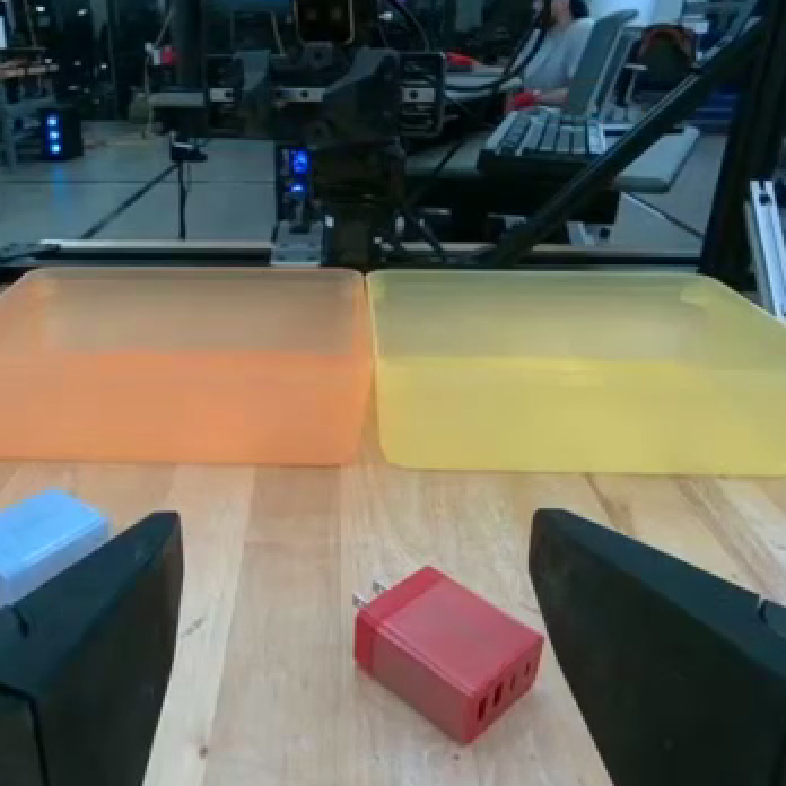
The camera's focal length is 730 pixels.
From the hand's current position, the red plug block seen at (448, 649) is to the right.
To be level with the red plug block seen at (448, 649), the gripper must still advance 0.120 meters.
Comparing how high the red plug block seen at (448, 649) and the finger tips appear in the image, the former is lower.
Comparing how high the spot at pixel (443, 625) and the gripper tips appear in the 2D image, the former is lower.
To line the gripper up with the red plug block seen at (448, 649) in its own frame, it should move 0.048 meters to the right and 0.116 meters down.
